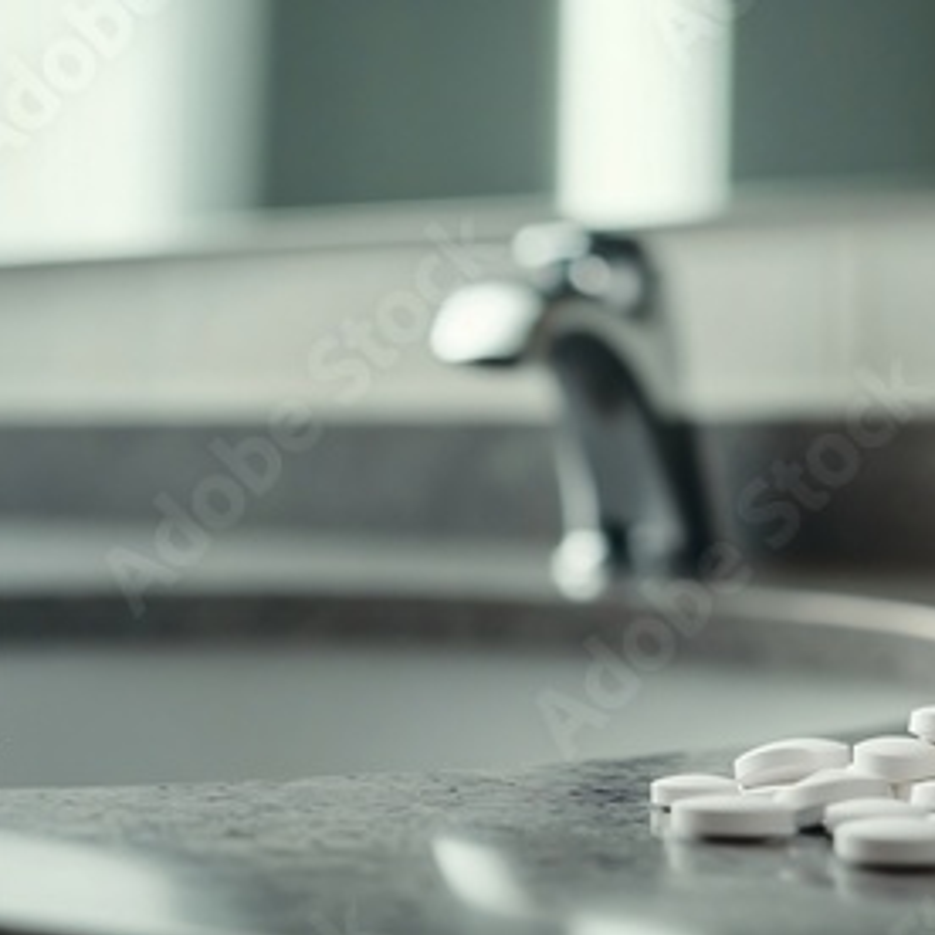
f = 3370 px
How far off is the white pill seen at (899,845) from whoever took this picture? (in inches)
~18.4 in
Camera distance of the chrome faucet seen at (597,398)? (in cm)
~98.8 cm
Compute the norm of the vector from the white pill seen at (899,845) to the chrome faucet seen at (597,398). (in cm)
~53.0 cm
